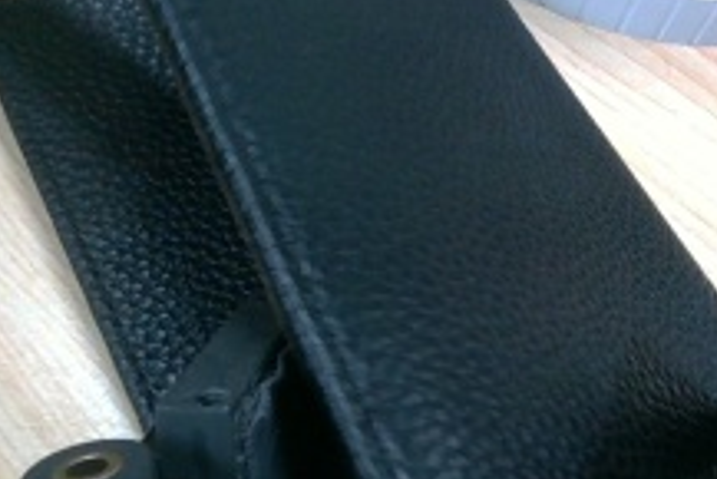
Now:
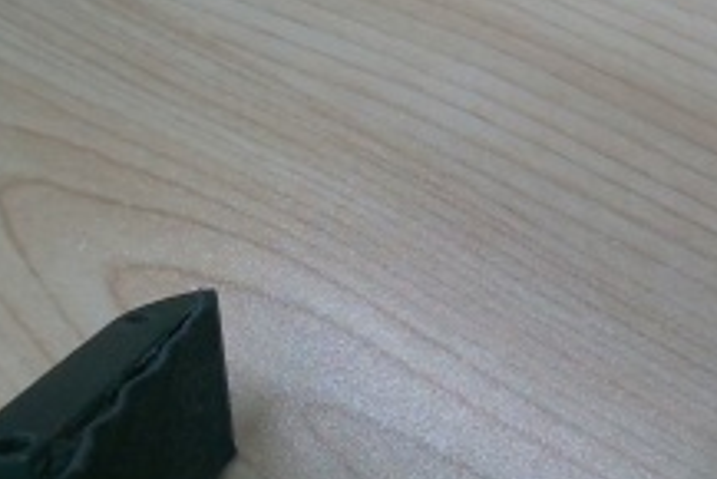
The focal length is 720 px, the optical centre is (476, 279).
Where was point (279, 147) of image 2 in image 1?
hidden
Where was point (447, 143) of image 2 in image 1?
out of view
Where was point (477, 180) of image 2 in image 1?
out of view
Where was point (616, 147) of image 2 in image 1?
out of view
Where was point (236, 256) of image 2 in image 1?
out of view
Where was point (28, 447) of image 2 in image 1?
on the gripper
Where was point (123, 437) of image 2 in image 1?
on the gripper
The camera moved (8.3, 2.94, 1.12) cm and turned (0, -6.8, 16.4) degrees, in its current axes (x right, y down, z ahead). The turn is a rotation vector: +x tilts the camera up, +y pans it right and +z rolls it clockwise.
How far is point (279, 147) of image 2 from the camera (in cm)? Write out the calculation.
In image 1: hidden, so can't triangulate
Depth by eye ≈ 11.9 cm
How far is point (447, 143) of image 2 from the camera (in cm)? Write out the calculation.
In image 1: out of view, so can't triangulate
Depth by eye ≈ 11.9 cm
